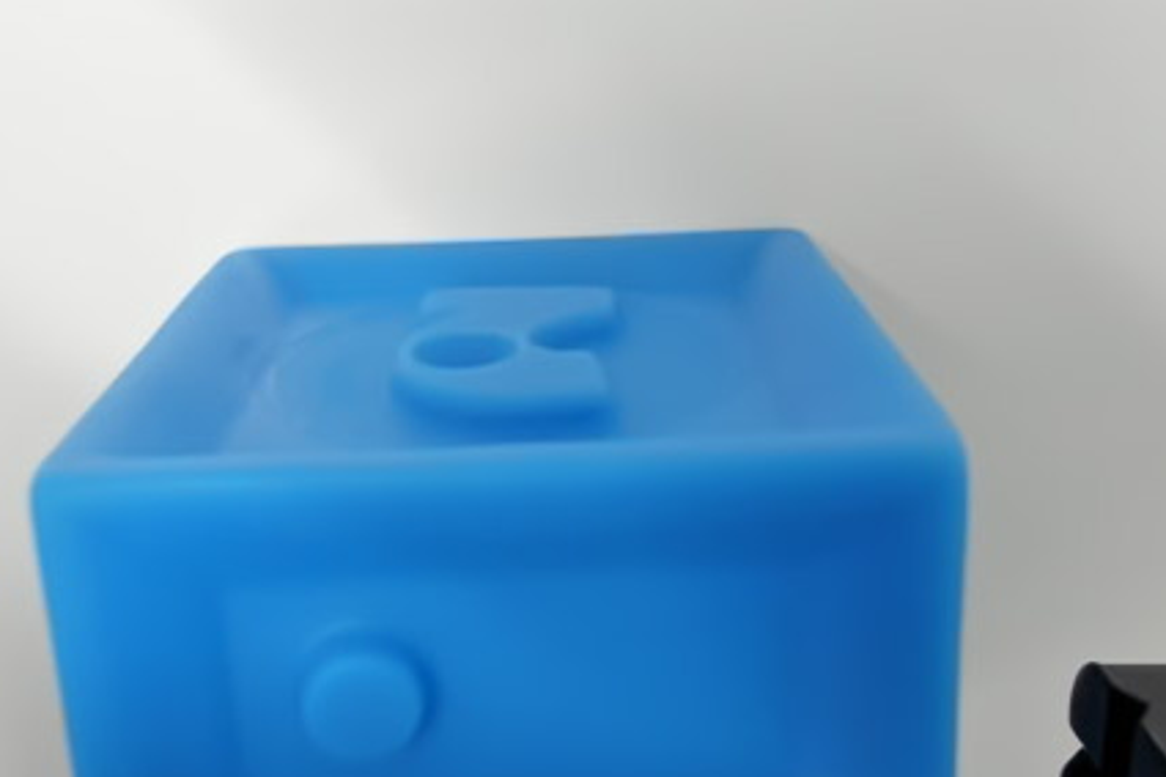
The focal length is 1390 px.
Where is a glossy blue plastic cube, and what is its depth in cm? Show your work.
Location: (503, 583)
Edges: (50, 608), (958, 608)
Apparent size = 958 − 50 = 908 px
Actual size ≈ 5.1 cm
Distance from the camera = focal length × actual size ÷ apparent size = 1390 × 5.1 ÷ 908 = 7.8 cm
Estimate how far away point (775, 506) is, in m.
0.077
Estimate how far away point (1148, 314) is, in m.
0.128
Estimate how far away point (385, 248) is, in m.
0.118
